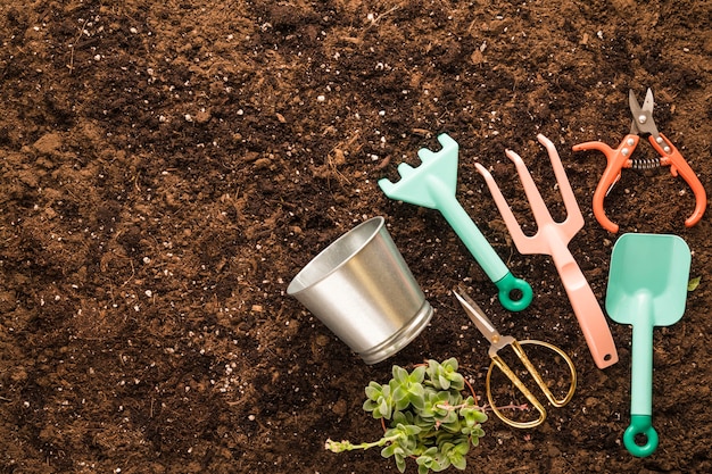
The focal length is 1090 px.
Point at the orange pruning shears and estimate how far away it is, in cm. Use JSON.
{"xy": [643, 164], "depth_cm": 114.8}
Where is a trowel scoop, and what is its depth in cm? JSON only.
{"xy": [645, 310], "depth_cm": 114.7}
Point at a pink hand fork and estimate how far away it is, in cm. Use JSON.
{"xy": [557, 250], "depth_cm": 113.8}
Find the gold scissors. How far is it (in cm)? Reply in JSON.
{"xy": [507, 371], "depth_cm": 114.4}
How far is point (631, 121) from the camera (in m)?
1.166
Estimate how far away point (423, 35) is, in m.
1.169
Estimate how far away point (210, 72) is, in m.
1.165
